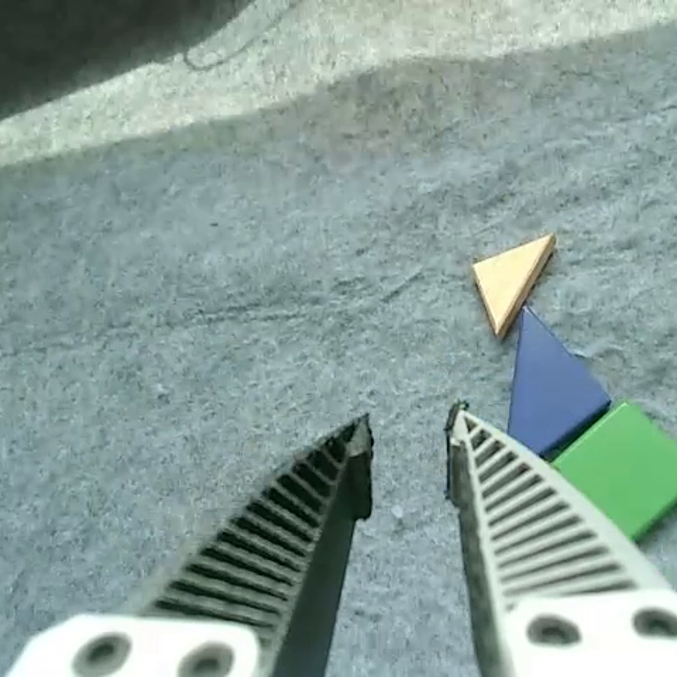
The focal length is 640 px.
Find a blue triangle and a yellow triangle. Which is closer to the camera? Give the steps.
Blue triangle: pixel (559, 398), depth: about 22.1 cm
Yellow triangle: pixel (505, 275), depth: about 24.4 cm
Comparison: 22.1 < 24.4
Answer: blue triangle
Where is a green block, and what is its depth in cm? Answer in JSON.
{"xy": [633, 471], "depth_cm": 20.6}
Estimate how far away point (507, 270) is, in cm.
24.5
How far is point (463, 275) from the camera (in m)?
0.260
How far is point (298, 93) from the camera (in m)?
0.322
